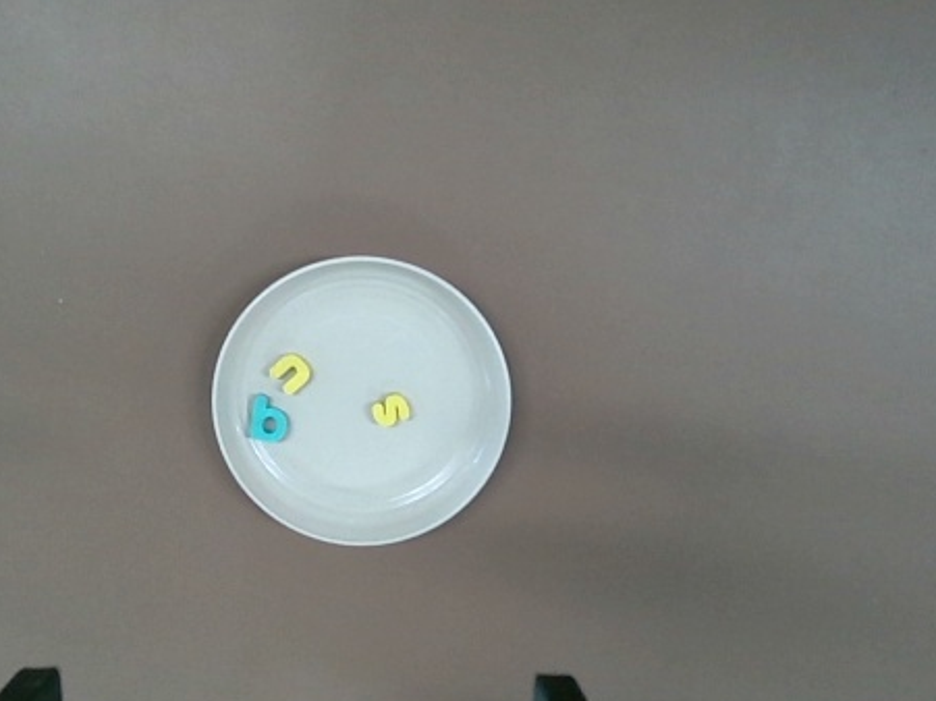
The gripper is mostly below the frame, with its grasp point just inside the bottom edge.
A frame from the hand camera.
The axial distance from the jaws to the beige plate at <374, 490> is 401 mm.
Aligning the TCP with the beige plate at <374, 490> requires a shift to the right.
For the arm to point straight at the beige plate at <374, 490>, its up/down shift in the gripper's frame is 51 mm down.
